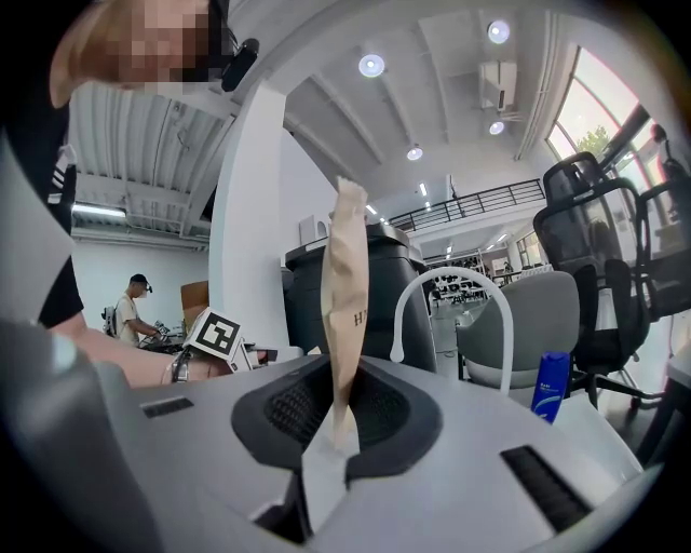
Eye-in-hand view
Input: How far off is point [464, 165] from the packet seen at [347, 314]? Reply in plain English.
Output: The actual distance between the packet seen at [347, 314] and point [464, 165] is close to 6.6 meters.
Input: Depth check: which is nearer the camera, point [241, 210] or the packet seen at [347, 314]? Reply in plain English.
Output: Between point [241, 210] and the packet seen at [347, 314], the one more in the foreground is the packet seen at [347, 314].
Input: From the camera's point of view, which is nearer: point [393, 193] or point [275, 164]? Reply in plain English.
Output: Weighing point [393, 193] against point [275, 164] for camera distance, the nearer is point [275, 164].
Input: What distance separates point [451, 148] from the camera? Reply in plain English.
Output: From the look of it, point [451, 148] is 4.0 meters from the camera.
Input: Is point [308, 184] set back farther from the camera than point [464, 165]?
Output: no
